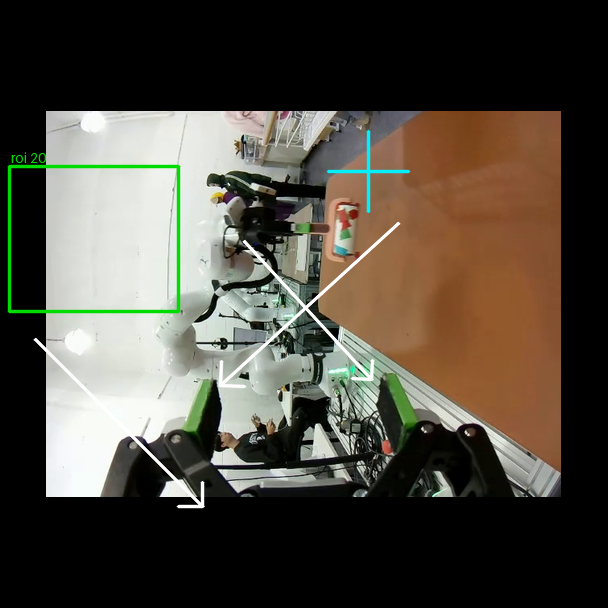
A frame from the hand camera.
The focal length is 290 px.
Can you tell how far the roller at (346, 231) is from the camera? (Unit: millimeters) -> 597 mm
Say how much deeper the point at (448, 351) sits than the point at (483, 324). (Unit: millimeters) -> 85 mm
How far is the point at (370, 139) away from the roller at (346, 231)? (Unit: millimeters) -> 2222 mm
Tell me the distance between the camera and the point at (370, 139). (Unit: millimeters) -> 2273 mm
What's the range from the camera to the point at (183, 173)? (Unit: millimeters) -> 3280 mm
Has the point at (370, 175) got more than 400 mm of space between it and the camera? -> yes
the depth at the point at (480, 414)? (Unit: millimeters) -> 398 mm
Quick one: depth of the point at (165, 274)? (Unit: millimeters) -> 3445 mm
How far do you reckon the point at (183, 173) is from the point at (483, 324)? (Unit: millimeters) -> 3856 mm
